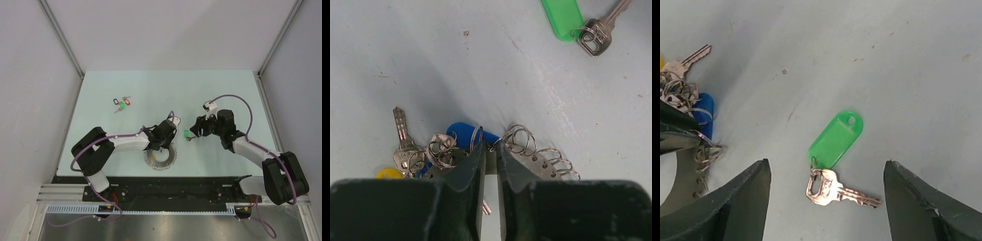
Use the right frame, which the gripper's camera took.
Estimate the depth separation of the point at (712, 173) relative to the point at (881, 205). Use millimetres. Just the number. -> 48
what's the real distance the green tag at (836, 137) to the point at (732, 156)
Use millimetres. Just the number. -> 87
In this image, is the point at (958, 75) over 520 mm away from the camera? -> No.
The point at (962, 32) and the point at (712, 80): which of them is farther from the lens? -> point at (712, 80)
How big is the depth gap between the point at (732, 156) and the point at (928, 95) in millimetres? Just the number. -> 40
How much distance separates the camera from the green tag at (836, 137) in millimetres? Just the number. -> 237
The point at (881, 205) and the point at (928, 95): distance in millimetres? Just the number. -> 80
